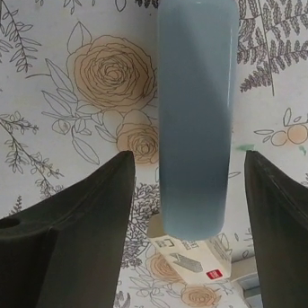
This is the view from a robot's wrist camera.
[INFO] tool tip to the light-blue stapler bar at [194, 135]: 0.021 m
